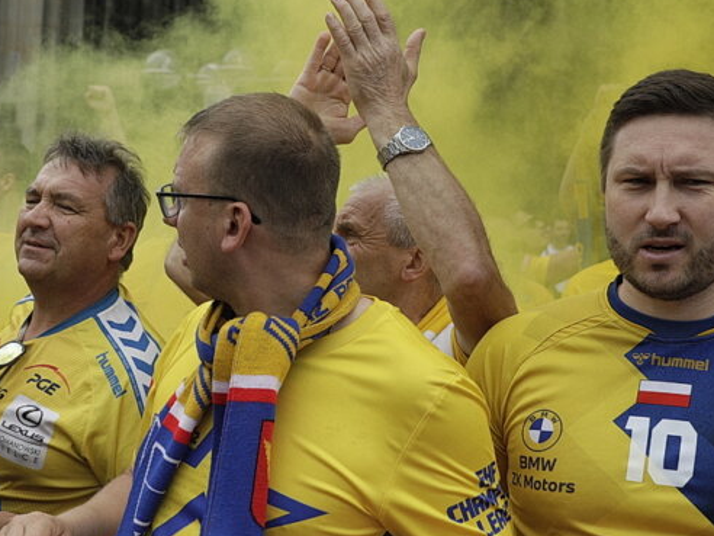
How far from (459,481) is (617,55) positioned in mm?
12751

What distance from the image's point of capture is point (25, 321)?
4.00m

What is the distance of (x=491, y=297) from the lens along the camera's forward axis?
118 inches

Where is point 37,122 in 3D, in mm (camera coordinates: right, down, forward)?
(-3949, -1797, 18105)

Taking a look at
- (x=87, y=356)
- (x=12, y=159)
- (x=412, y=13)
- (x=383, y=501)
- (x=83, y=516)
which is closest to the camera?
(x=383, y=501)

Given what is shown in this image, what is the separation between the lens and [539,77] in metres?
15.4

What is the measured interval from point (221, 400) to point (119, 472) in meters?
1.02

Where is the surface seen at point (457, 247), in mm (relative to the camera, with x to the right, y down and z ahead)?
(195, -40, 2952)

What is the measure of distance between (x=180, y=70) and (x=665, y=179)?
15.8m

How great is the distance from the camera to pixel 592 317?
285 centimetres

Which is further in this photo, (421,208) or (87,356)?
(87,356)

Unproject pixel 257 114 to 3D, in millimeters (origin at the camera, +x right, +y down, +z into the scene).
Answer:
(-182, -282, 2724)

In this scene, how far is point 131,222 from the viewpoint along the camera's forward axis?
13.1ft

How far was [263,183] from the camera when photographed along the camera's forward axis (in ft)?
8.82

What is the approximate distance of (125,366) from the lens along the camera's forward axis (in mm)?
3697

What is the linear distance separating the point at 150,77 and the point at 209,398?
15236mm

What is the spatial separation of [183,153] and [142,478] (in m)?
0.62

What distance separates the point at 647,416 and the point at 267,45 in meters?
13.6

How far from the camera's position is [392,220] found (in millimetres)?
4488

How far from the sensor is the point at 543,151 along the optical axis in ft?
49.6

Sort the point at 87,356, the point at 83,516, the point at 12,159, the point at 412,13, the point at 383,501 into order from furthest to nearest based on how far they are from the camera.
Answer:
the point at 412,13
the point at 12,159
the point at 87,356
the point at 83,516
the point at 383,501

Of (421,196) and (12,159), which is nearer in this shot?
(421,196)
